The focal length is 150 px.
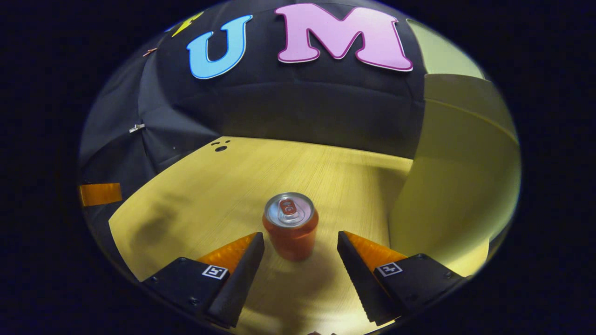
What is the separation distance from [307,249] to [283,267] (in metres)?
0.064

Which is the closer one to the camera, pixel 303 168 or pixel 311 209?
pixel 311 209

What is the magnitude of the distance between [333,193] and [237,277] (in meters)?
0.290

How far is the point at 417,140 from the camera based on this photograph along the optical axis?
358 mm

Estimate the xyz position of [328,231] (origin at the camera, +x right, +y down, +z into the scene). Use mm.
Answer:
(53, 119, 245)

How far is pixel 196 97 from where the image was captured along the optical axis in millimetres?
445

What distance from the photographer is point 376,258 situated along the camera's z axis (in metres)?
0.081

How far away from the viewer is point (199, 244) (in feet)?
0.685

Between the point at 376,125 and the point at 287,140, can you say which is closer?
the point at 376,125

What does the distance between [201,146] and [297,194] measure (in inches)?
29.36

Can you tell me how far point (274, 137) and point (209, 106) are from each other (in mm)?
350

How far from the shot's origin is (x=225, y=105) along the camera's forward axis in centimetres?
49.6

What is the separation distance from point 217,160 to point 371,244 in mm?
536

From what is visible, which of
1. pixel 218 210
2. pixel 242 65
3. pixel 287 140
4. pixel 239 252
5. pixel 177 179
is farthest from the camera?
pixel 287 140

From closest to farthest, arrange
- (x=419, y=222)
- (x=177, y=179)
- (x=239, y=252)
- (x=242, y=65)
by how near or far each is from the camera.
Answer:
(x=239, y=252), (x=419, y=222), (x=242, y=65), (x=177, y=179)

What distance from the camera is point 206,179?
390mm

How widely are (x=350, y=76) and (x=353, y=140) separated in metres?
0.244

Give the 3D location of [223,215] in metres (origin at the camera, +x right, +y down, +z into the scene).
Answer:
(-0.160, 0.104, 0.277)

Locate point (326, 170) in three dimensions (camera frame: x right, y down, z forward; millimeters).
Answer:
(77, -7, 407)

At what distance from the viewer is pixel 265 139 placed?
61.6 cm

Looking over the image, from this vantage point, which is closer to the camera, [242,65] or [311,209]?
[311,209]

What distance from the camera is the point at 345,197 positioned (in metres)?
0.315

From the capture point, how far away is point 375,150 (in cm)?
46.7
